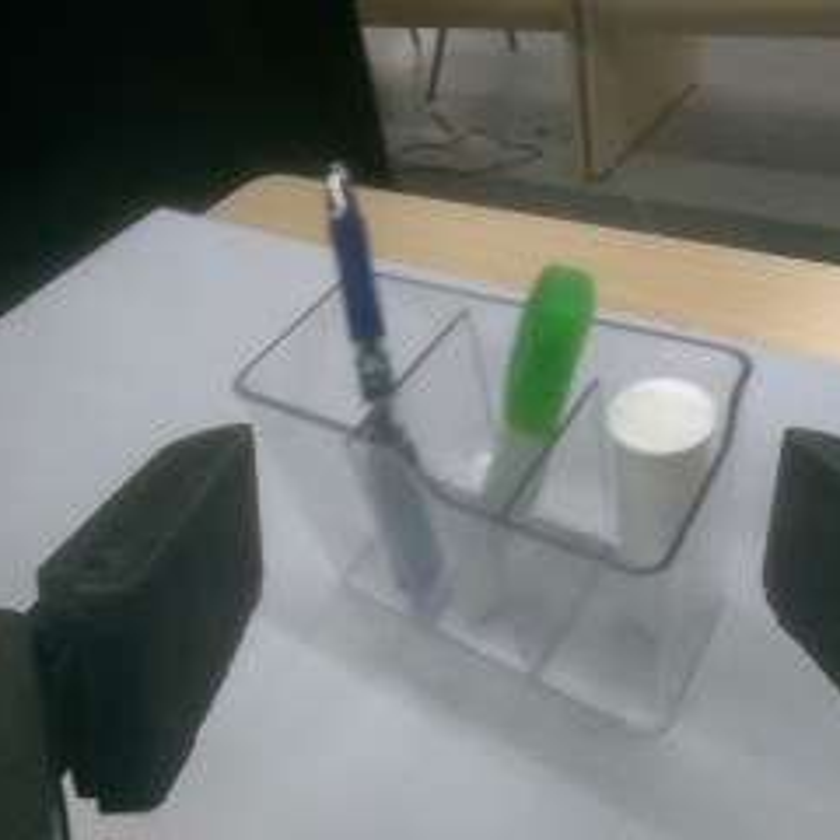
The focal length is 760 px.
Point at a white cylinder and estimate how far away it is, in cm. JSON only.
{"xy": [659, 456], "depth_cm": 18.3}
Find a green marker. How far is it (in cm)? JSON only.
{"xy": [540, 376], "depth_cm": 19.0}
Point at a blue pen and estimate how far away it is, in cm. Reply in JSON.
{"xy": [379, 404], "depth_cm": 21.6}
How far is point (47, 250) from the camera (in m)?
1.035
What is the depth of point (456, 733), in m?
0.236
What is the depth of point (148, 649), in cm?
6.7
